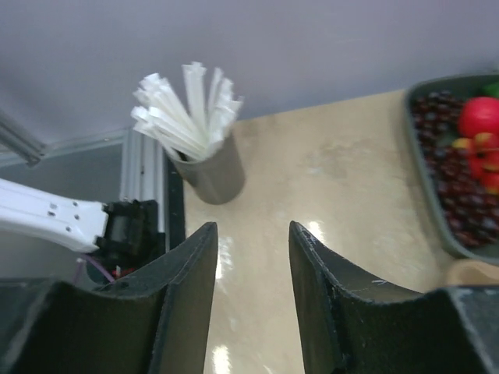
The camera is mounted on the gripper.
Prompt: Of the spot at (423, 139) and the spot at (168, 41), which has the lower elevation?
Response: the spot at (423, 139)

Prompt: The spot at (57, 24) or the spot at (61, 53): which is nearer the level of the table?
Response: the spot at (61, 53)

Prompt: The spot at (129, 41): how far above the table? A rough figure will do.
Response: 20 cm

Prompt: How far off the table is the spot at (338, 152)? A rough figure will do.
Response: 0 cm

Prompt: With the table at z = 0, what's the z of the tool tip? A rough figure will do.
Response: 39 cm

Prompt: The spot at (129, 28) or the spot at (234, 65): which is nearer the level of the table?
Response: the spot at (234, 65)

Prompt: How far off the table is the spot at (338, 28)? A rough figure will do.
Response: 15 cm

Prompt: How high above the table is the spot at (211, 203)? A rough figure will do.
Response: 0 cm

